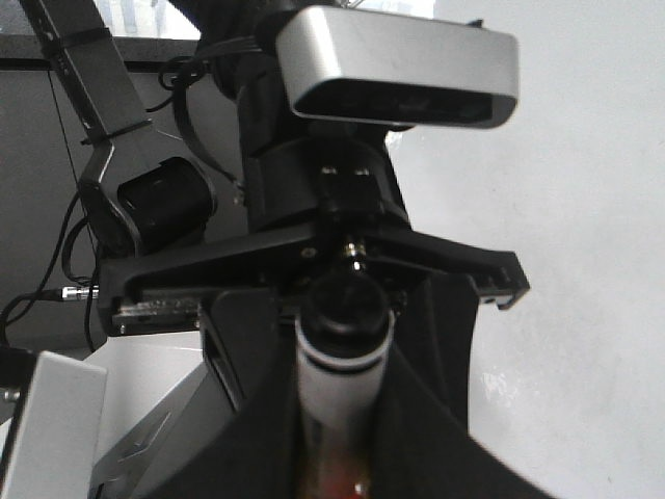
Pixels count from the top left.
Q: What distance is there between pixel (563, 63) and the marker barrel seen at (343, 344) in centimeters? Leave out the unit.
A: 44.1
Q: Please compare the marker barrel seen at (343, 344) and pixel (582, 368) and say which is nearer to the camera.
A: marker barrel seen at (343, 344)
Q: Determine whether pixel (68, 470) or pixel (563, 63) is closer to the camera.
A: pixel (68, 470)
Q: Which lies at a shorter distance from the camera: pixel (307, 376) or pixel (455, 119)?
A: pixel (307, 376)
